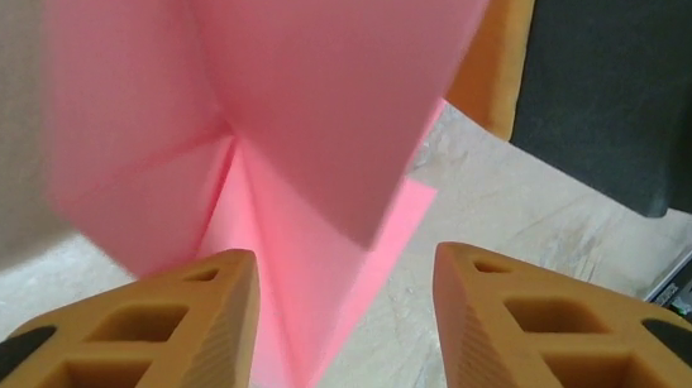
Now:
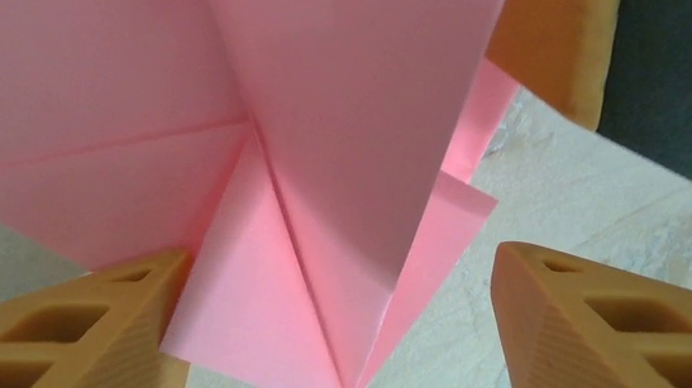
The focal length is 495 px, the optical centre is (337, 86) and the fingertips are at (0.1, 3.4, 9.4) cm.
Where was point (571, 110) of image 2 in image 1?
[490, 123]
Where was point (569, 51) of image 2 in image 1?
[492, 75]
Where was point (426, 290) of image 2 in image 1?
[367, 293]
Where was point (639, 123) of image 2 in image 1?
[541, 134]
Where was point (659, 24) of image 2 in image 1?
[560, 56]
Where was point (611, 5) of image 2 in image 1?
[522, 40]
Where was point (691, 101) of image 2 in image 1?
[579, 117]
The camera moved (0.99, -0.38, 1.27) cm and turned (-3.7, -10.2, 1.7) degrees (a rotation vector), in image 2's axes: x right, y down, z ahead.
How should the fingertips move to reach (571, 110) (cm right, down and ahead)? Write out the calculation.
In image 1: (490, 123)
Lens distortion: small
Corrected for the turn = (490, 123) rotated by (3.7, 10.2, -1.7) degrees = (593, 86)
Shift in y = 86 - 110 = -24 px
Pixels from centre = 86 - 86 = 0 px
Depth = (focal length * move down - pixels from centre * move ahead) / shift = (495 * (-0.38) - 0 * 1.27) / (-24) = (-188.1 - 0) / (-24) = -188.1 / (-24) = 7.8 cm
Right of the camera = (x - centre x) * depth / focal length = (571 - 337) * 7.8 / 495 = 3.7 cm
Down from the camera = (y - centre y) * depth / focal length = (110 - 86) * 7.8 / 495 = 0.4 cm
Offset = (right, down, depth) - fingertips = (3.7, 0.4, 7.8) - (0.1, 3.4, 9.4) = (3.6, -3.0, -1.6) cm
Between the fingers? no
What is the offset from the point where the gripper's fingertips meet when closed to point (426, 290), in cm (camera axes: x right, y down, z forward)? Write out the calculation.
In image 1: (367, 293)
Lens distortion: small
Corrected for the turn = (367, 293) rotated by (3.7, 10.2, -1.7) degrees = (461, 259)
Shift in x = 461 - 426 = 35 px
Pixels from centre = 461 - 337 = 124 px
Depth = (focal length * move right - pixels from centre * move ahead) / shift = (495 * 0.99 - 124 * 1.27) / 35 = (490.05 - 157.48) / 35 = 332.57 / 35 = 9.5 cm
Right of the camera = (x - centre x) * depth / focal length = (426 - 337) * 9.5 / 495 = 1.7 cm
Down from the camera = (y - centre y) * depth / focal length = (290 - 86) * 9.5 / 495 = 3.9 cm
Offset = (right, down, depth) - fingertips = (1.7, 3.9, 9.5) - (0.1, 3.4, 9.4) = (1.6, 0.5, 0.1) cm
Between the fingers? yes
